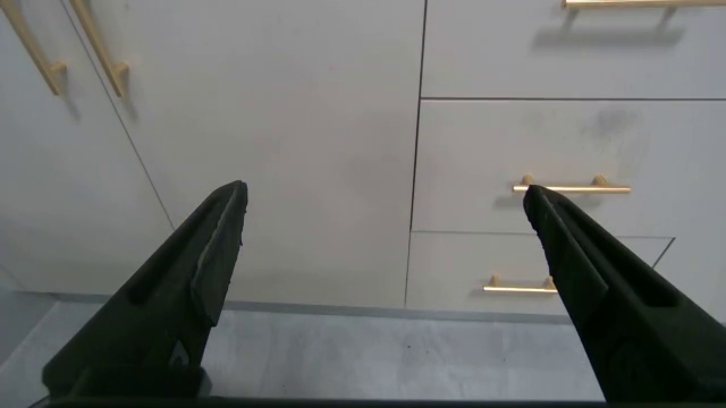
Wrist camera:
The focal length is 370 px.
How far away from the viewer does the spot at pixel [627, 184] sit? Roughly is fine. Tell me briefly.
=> Looks like 462 mm.
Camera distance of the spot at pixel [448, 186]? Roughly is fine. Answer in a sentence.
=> The depth is 478 mm.
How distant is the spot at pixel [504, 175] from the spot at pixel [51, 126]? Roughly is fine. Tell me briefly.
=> 576 mm
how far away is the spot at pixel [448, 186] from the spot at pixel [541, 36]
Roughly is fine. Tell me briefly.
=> Around 195 mm.
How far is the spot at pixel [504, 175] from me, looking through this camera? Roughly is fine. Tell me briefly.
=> Close to 462 mm.
